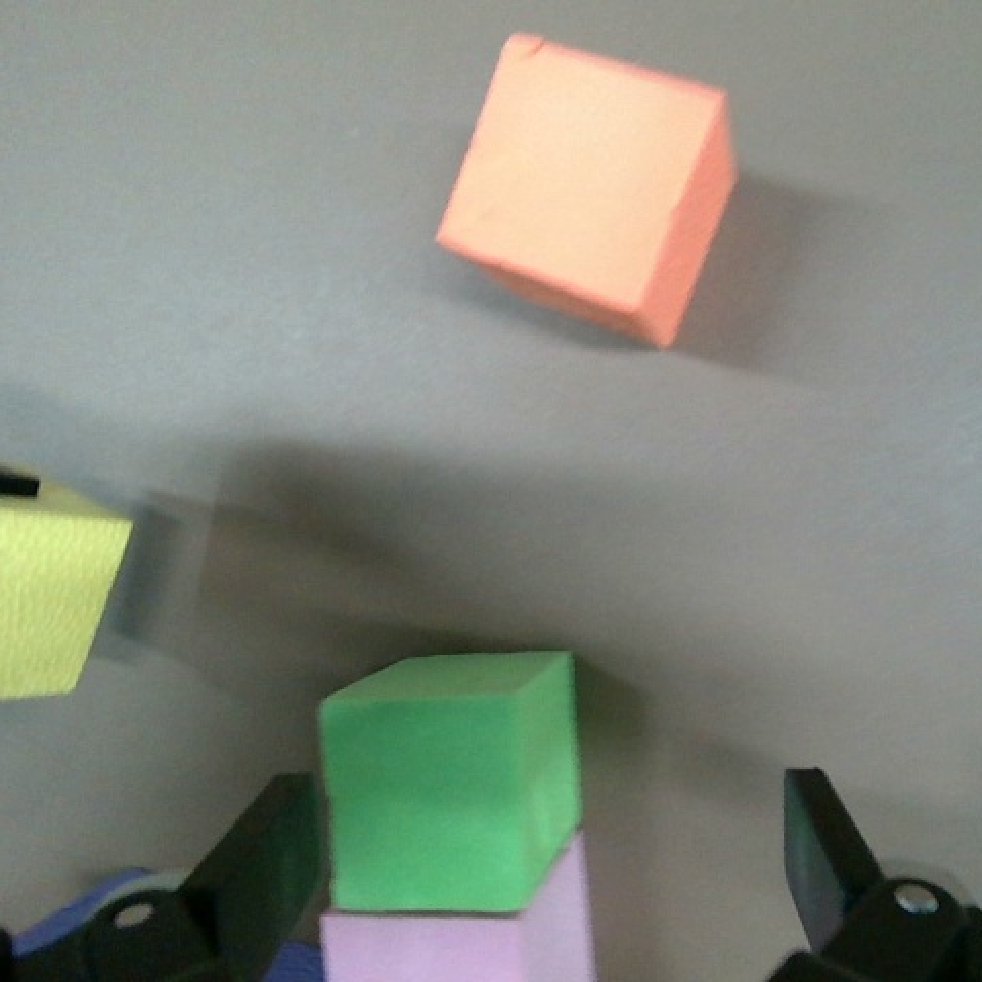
[request] Vertically, in the tool's frame, how far is it from the tool tip's line to the orange block at (x=590, y=185)? Measure in m.
[reply] 0.134 up
[request] For the green block at (x=447, y=778), what's the left/right correction for the gripper? Measure in m.
[reply] 0.030 to the left
[request] find the forward offset of the green block at (x=447, y=778) from the fingertips along the gripper's axis
Measure in m. Leave out the unit.
[reply] 0.041
[request] Which way is the orange block at (x=590, y=185) from the fingertips, left or right, and how far? Measure in m.
[reply] 0.008 to the right
